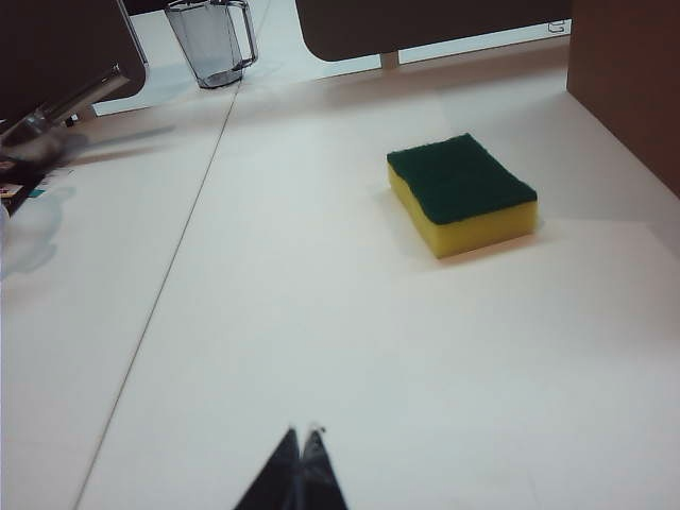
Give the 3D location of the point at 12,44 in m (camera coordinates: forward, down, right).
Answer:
(0.547, -0.242, -0.384)

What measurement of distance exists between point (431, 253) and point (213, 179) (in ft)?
0.77

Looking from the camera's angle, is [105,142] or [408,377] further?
[105,142]

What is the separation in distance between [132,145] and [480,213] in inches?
16.51

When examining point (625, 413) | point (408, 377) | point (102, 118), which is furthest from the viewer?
point (102, 118)

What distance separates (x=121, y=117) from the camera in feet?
2.05

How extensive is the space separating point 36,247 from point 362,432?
0.33 meters

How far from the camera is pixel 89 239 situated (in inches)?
15.65

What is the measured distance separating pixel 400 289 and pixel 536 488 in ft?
0.43

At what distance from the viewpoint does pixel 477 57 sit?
0.59 m

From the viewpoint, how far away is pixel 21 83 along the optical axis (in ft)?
1.90

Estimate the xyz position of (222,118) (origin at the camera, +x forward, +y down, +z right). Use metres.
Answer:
(0.566, -0.161, -0.148)

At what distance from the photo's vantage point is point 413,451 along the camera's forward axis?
213 millimetres

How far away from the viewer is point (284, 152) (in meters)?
0.47

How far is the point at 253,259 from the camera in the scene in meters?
0.34

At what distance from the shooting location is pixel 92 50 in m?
0.57

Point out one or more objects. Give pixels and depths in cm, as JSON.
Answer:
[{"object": "sponge", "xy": [464, 193], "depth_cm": 31.7}, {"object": "mug", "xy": [214, 40], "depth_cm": 61.9}]
